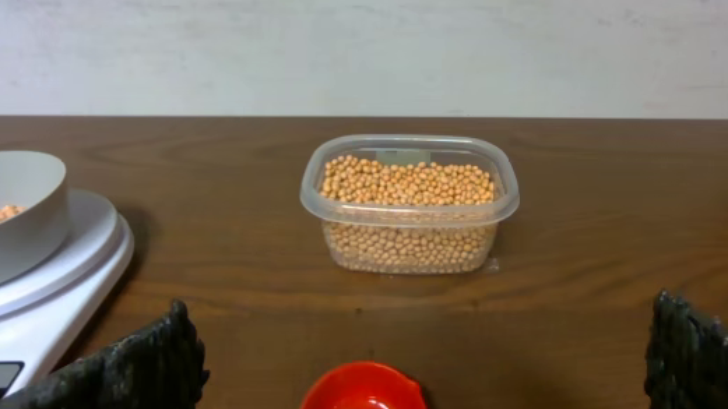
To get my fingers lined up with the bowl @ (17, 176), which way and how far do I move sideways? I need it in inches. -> It's 11.3 in left.
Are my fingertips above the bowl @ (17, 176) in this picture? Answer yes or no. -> No.
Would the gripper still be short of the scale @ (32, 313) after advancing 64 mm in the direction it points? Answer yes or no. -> Yes
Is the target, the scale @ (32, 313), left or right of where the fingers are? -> For the scale @ (32, 313), it's left.
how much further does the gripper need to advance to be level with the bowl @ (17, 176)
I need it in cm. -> 22.2 cm.
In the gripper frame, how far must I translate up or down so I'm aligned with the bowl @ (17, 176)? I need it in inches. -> For the arm to point straight at the bowl @ (17, 176), its up/down shift in the tool frame is 2.2 in down.
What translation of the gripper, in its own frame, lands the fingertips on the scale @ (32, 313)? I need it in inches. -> It's 9.2 in left, 4.4 in down and 5.6 in forward.
